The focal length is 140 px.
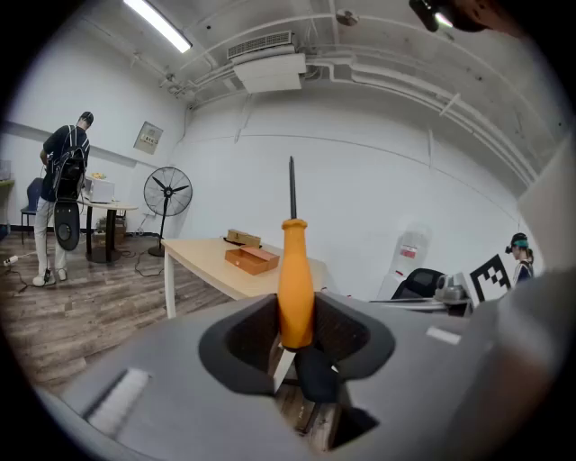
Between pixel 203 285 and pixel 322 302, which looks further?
pixel 203 285

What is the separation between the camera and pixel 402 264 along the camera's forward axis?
38.82 inches

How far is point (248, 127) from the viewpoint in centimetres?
171.2

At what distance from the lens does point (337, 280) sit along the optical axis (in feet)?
4.277

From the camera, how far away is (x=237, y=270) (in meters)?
0.663

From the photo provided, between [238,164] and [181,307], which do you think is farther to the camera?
[238,164]

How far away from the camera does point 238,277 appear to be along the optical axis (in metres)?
0.593

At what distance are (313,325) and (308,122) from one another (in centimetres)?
199.3

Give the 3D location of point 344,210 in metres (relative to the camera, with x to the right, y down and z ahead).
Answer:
(0.543, -0.193, 1.313)

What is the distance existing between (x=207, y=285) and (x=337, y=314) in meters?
1.907

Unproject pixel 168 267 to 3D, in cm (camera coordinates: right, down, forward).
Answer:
(-81.5, 25.9, 70.6)

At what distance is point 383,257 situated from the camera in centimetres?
118.6

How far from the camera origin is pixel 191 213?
6.374ft

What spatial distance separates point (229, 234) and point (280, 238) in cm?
56.1

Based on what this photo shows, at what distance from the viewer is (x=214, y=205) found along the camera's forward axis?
5.886ft

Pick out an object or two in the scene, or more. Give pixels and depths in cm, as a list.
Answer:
- screwdriver [294,289]: 10.0 cm

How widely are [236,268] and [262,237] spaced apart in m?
0.889

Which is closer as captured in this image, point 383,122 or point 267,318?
point 267,318
